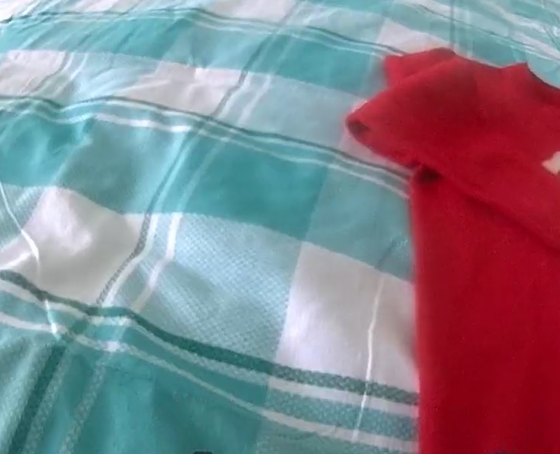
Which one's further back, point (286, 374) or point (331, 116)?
Point (331, 116).
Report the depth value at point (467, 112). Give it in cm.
36.2 cm.
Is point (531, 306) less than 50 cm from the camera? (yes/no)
Yes.
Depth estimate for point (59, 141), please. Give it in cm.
30.7 cm.
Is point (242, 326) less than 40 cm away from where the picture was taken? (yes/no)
Yes.
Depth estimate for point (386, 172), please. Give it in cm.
31.4 cm.
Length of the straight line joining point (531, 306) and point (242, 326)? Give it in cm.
16.5 cm.
